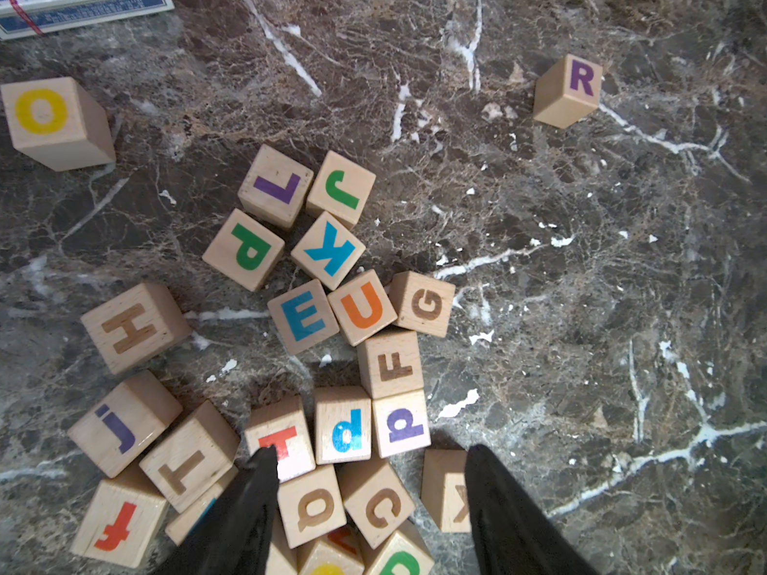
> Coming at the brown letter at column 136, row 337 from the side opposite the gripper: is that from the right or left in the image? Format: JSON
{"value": "left"}
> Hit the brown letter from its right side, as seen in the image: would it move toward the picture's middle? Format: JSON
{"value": "no"}
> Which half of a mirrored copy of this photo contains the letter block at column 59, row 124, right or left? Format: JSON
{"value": "right"}
